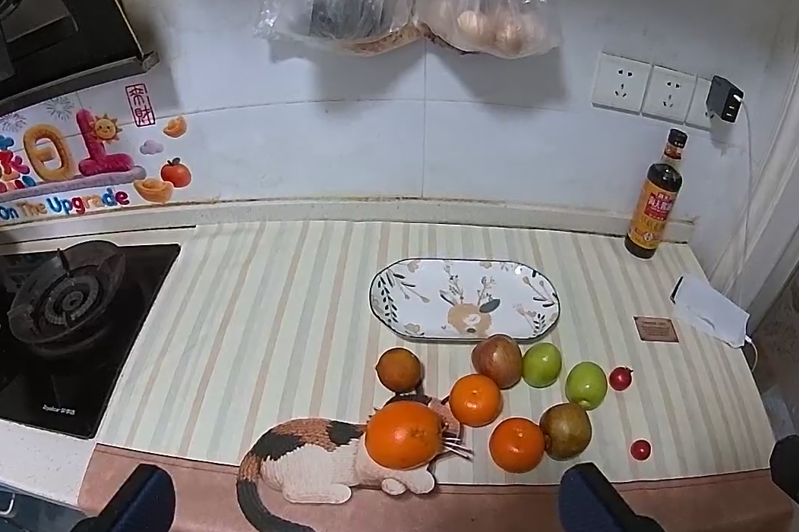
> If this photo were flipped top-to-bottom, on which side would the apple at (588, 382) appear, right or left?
right
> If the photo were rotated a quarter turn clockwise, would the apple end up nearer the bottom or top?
bottom
